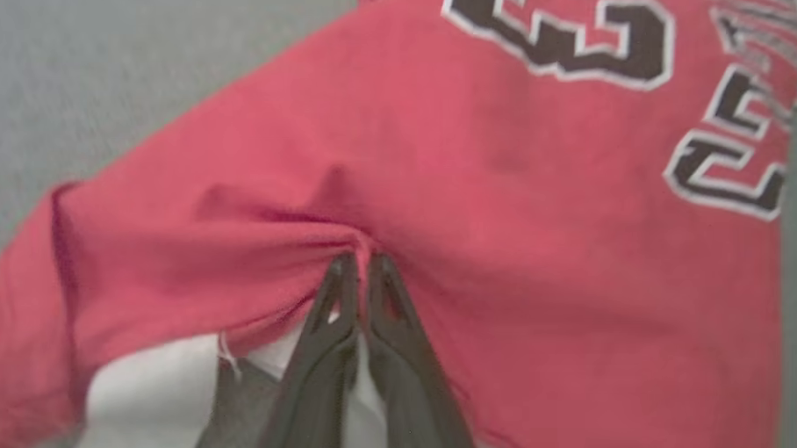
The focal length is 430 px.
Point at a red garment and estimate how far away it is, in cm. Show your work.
Position in the image: (549, 160)
Opposite edges: (110, 165), (778, 212)
Apparent span = √((778 - 110)² + (212 - 165)²) = 670 px
Actual span ≈ 20.0 cm
Distance = focal length · actual span / apparent span = 430 · 20.0 / 670 = 12.8 cm
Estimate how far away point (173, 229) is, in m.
0.11
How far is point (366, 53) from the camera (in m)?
0.13
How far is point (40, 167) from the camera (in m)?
0.16
